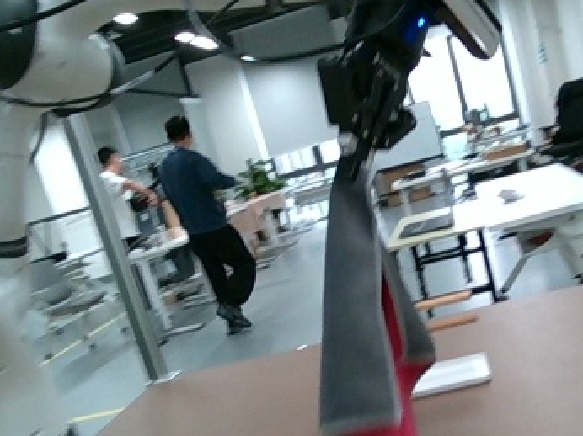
Please report the distance between the lens and the point at (449, 364).
A) 66.7 cm B) 106.6 cm
Answer: B
From the camera's point of view, how much farther is the point at (216, 430) than the point at (353, 59)?
A) 55.0 cm B) 88.2 cm C) 141.5 cm D) 34.3 cm
Answer: A
From where the camera is, is the point at (361, 78) the more distant one compared to the point at (226, 425)?
A) Yes B) No
Answer: B
farther from camera: the point at (7, 322) than the point at (529, 319)?
A) No B) Yes
Answer: A
